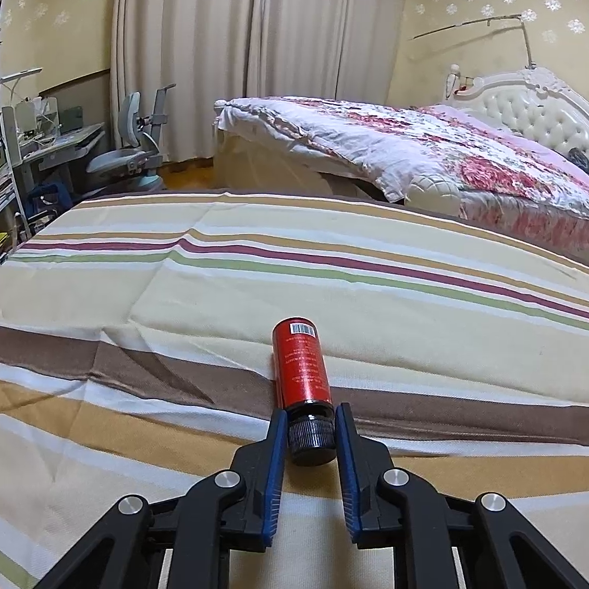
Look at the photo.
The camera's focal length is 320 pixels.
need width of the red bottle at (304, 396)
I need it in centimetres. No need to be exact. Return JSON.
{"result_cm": 2}
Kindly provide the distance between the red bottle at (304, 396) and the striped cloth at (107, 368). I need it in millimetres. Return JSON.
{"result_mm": 115}
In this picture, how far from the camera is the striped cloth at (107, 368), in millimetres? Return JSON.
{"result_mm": 154}
